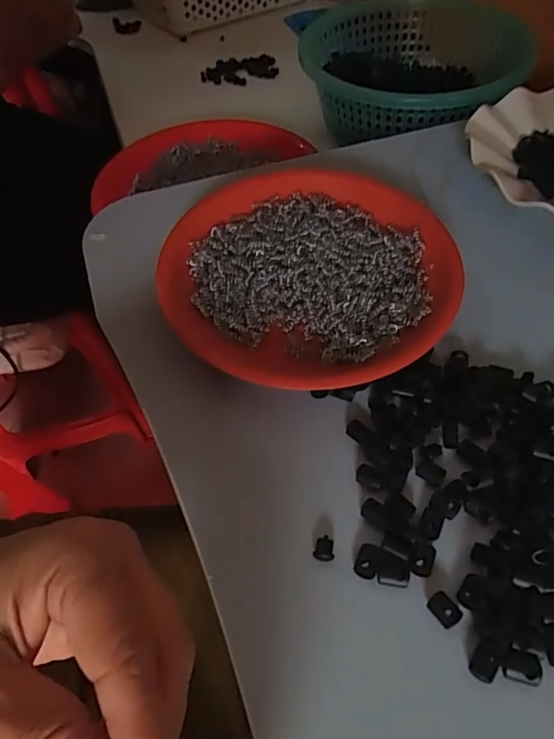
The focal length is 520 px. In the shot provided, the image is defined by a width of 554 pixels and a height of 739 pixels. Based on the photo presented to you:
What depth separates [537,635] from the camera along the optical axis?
23.1 cm

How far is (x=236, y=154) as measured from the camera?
55.6 cm

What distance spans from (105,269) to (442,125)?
321 millimetres

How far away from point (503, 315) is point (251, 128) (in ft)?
1.168

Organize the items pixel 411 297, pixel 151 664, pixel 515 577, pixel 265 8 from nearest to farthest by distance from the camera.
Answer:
pixel 151 664
pixel 515 577
pixel 411 297
pixel 265 8

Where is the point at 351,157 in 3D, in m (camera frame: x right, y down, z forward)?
(0.062, -0.177, 0.433)

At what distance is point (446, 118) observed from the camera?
47.8cm

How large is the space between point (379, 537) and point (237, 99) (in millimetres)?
605

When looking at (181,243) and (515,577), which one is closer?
(515,577)

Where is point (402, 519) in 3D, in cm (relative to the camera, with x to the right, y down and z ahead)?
(6.4, 7.7, 26.7)

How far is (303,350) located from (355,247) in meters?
0.087

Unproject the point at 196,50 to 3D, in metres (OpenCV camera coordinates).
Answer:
(-0.118, -0.468, 0.764)

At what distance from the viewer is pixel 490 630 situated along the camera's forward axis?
0.760 feet

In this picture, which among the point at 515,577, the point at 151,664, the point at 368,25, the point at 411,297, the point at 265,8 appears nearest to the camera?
the point at 151,664

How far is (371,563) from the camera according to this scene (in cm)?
25.5

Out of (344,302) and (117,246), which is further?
(117,246)

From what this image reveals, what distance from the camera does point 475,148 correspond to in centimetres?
40.4

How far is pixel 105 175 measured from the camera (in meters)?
0.535

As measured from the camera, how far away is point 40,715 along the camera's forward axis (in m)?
0.155

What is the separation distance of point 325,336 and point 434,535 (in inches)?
5.26

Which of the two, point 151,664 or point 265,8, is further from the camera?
point 265,8

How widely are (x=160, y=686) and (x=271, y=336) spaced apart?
0.214 meters

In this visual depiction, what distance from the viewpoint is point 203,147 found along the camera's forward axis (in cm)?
55.5
